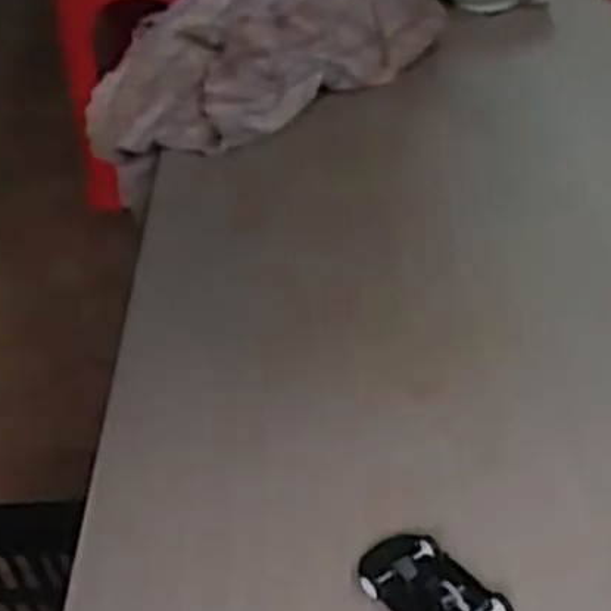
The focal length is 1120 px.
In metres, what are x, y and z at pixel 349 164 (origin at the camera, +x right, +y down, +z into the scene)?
(0.025, -0.077, 0.627)

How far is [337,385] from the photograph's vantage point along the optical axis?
0.47 metres

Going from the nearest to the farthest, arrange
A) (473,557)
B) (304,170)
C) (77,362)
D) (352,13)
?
(473,557)
(304,170)
(352,13)
(77,362)

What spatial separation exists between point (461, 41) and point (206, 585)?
17.47 inches

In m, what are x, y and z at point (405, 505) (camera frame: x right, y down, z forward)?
(0.037, 0.075, 0.413)

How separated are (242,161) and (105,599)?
310 mm

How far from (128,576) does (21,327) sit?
132.0 centimetres

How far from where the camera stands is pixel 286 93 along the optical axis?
2.161 ft

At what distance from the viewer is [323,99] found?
674 mm

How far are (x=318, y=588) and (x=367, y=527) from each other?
1.17 inches

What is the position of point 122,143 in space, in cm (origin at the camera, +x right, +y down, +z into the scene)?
(-10.5, -9.3, 69.0)

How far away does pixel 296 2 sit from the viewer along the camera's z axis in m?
0.71

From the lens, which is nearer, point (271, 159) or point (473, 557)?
point (473, 557)

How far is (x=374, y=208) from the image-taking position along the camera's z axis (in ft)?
1.92

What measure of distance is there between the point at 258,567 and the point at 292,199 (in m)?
0.25

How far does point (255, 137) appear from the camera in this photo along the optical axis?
660 mm

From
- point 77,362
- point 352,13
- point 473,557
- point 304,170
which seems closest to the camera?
point 473,557

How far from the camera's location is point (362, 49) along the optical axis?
2.309ft

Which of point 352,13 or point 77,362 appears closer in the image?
point 352,13

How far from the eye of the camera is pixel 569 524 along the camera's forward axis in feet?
1.31

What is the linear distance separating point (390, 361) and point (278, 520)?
95 mm

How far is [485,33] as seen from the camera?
74.9 cm

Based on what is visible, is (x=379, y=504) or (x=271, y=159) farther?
(x=271, y=159)
